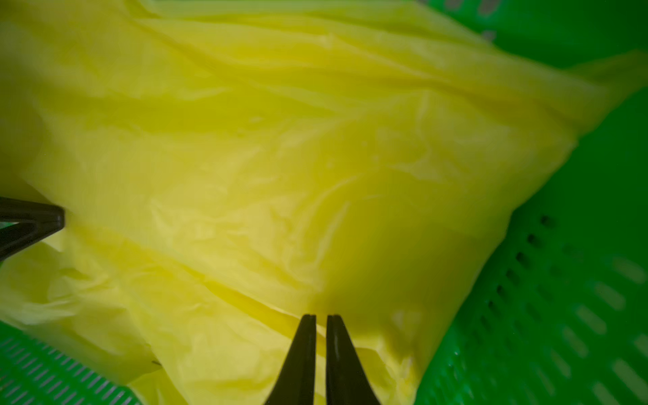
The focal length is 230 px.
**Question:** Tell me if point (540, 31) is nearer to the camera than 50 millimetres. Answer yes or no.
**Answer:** No.

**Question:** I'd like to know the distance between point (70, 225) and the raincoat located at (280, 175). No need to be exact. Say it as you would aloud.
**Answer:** One hundred thirty-four millimetres.

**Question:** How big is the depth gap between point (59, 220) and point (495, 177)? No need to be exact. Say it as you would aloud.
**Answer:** Forty-four millimetres.

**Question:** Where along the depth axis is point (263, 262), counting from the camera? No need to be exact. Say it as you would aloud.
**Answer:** One hundred two millimetres.

